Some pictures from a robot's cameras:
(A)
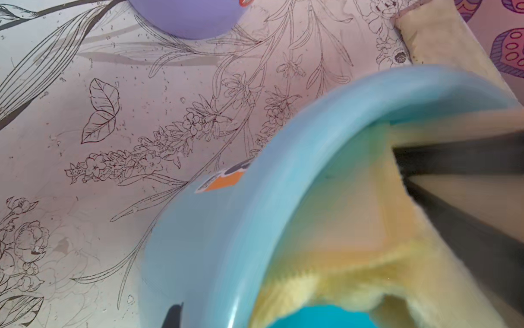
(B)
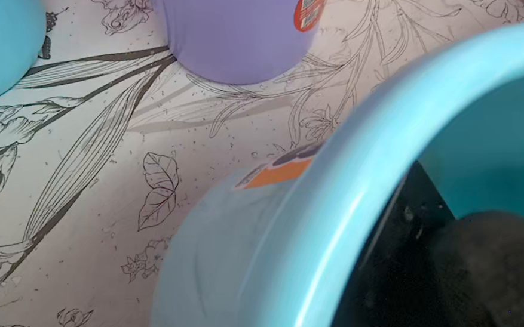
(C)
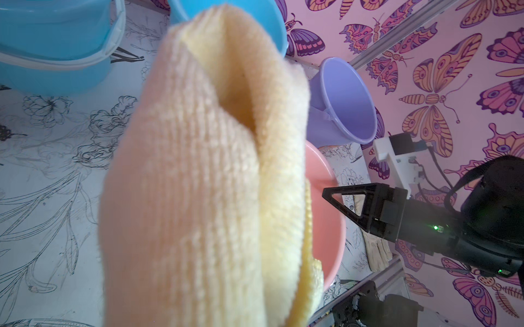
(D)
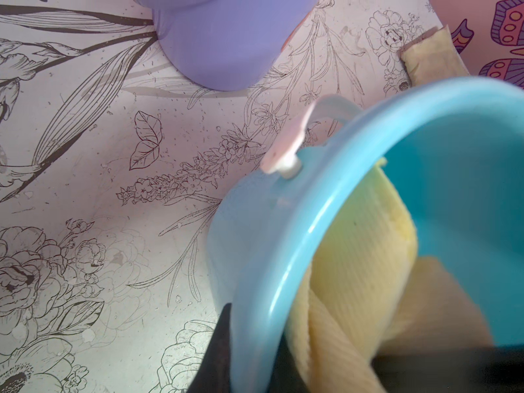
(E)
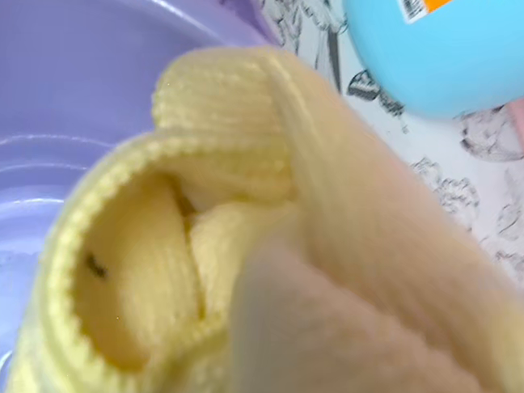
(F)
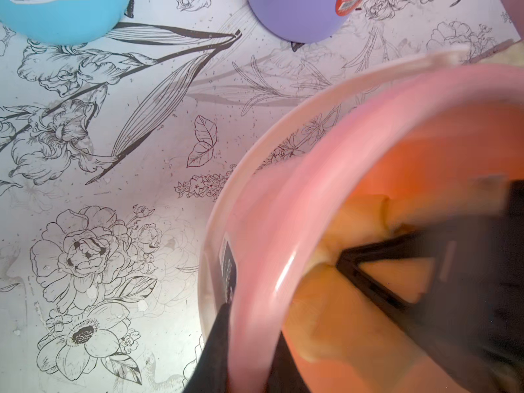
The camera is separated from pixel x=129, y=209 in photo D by 23 centimetres.
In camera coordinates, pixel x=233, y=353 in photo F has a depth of 7 centimetres.
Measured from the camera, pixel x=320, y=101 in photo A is 9 centimetres away.
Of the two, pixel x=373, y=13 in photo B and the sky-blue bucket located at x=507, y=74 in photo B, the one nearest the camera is the sky-blue bucket located at x=507, y=74 in photo B.
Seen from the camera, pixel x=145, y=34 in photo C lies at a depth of 40 centimetres.
